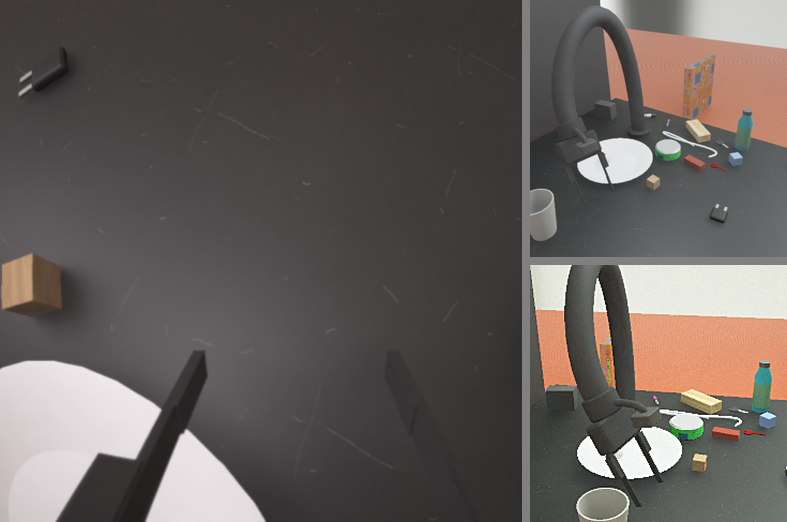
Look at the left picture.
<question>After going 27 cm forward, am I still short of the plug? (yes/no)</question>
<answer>No.</answer>
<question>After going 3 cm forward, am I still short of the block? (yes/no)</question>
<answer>No.</answer>
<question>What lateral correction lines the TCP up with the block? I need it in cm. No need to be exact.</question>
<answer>14 left</answer>
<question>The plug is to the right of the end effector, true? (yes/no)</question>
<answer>No.</answer>
